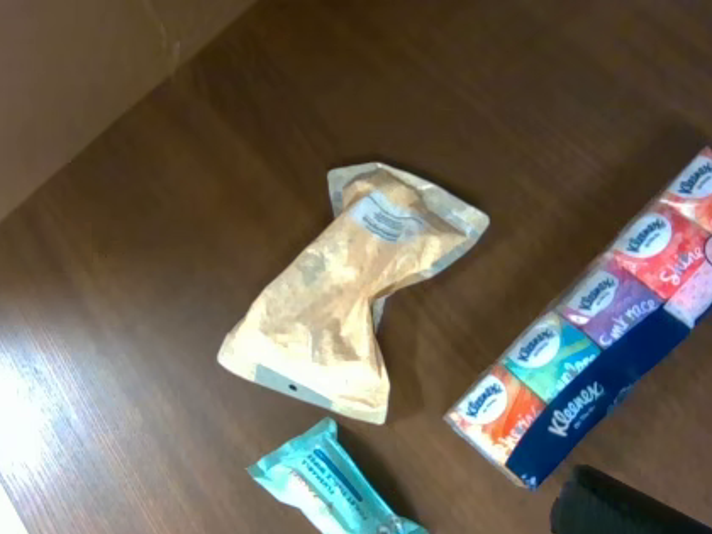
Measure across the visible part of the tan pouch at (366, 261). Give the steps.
True size: about 21.5 cm
Endpoints: (295, 397), (412, 175)
Size in pixels = sqrt((412 - 295)^2 + (397 - 175)^2) = 251 px
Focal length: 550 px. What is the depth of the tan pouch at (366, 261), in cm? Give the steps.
Distance from the camera = focal length * true size / size in pixels = 550 * 21.5 / 251 = 47.1 cm
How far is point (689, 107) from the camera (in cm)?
44.9
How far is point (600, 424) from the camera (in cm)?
40.8
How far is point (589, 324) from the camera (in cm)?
37.6
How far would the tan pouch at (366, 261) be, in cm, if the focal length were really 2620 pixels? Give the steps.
Distance from the camera = focal length * true size / size in pixels = 2620 * 21.5 / 251 = 224.4 cm
